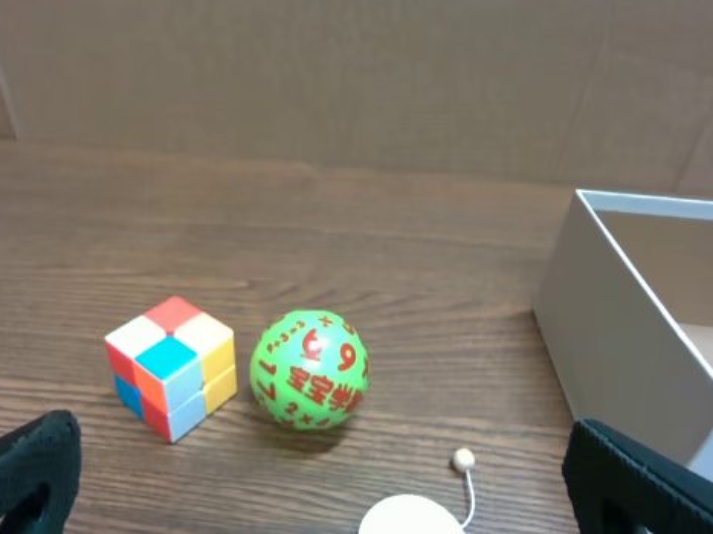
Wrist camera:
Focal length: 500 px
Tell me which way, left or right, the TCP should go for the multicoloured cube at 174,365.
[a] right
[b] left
b
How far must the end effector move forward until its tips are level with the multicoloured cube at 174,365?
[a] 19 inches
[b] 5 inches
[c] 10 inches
b
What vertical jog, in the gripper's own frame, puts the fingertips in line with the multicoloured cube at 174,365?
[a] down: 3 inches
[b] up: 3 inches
a
